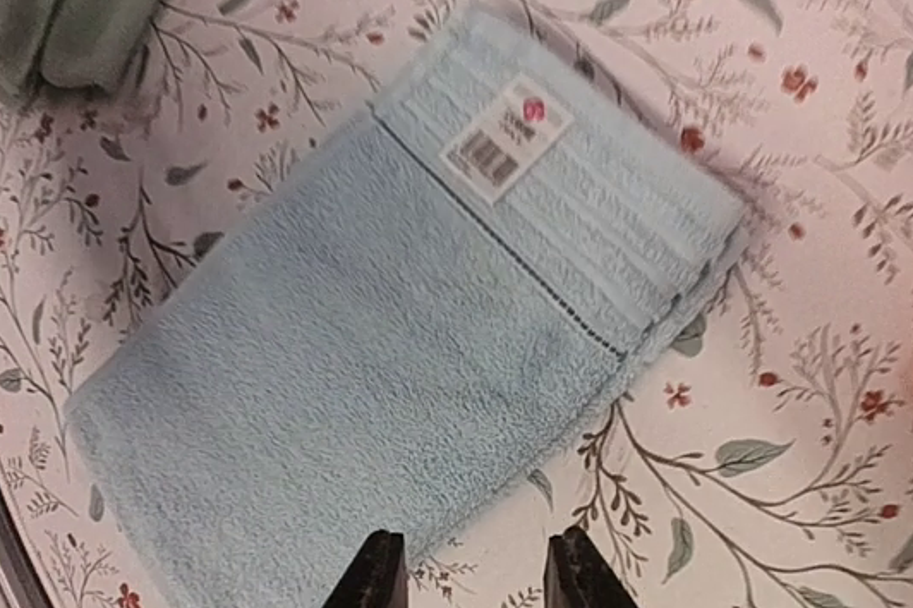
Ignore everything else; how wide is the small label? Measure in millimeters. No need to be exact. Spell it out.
Twenty-nine millimetres
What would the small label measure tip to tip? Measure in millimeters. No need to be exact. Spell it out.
Forty-eight millimetres
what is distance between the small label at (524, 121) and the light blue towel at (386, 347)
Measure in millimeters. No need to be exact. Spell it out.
One hundred three millimetres
